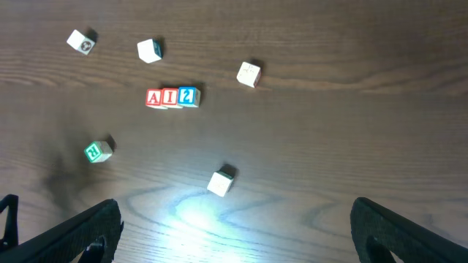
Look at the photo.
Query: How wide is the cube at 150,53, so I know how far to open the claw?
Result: about 1.6 inches
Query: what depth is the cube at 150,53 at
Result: about 16.7 inches
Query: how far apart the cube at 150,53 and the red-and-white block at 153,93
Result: about 2.9 inches
